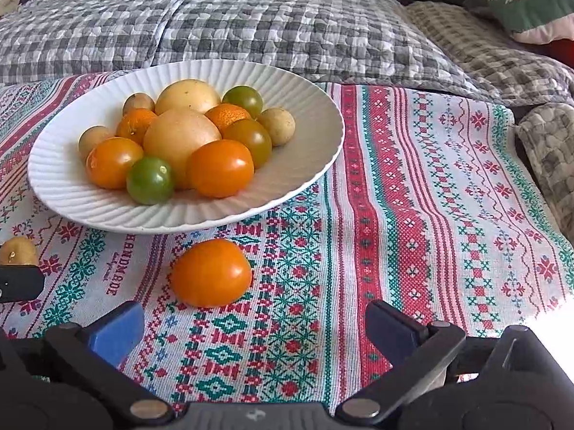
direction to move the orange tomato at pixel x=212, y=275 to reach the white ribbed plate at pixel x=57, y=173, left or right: left
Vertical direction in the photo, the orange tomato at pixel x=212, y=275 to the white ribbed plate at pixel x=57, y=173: up.
